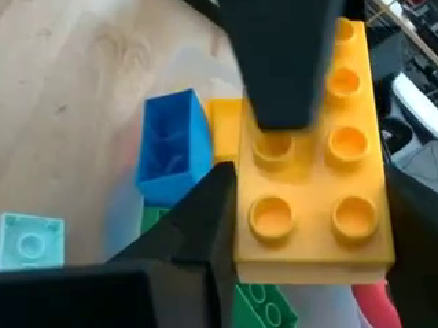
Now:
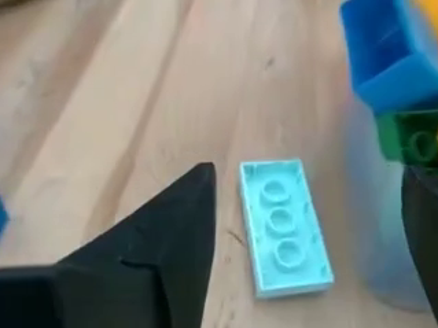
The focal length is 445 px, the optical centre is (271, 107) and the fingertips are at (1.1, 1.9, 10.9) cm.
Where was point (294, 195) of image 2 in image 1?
[48, 254]
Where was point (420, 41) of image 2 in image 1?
[197, 160]
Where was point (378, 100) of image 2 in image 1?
[151, 196]
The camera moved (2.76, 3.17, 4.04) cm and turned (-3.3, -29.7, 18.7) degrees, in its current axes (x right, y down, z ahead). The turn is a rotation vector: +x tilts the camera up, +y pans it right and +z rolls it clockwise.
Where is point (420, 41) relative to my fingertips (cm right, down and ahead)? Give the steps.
Same point in image 1: (197, 160)
Lens distortion: small
Without the rotation = (197, 160) rotated by (3.3, 29.7, -18.7) degrees = (449, 119)
Shift in y = 119 - 41 = 78 px
Pixels from centre = 119 - 107 = 12 px
Depth = (focal length * move down - pixels from centre * move ahead) / shift = (445 * 3.17 - 12 * 4.04) / 78 = (1410.65 - 48.48) / 78 = 1362.17 / 78 = 17.5 cm
Right of the camera = (x - centre x) * depth / focal length = (420 - 271) * 17.5 / 445 = 5.9 cm
Down from the camera = (y - centre y) * depth / focal length = (41 - 107) * 17.5 / 445 = -2.6 cm
Offset = (right, down, depth) - fingertips = (5.9, -2.6, 17.5) - (1.1, 1.9, 10.9) = (4.8, -4.5, 6.6) cm
Between the fingers? no
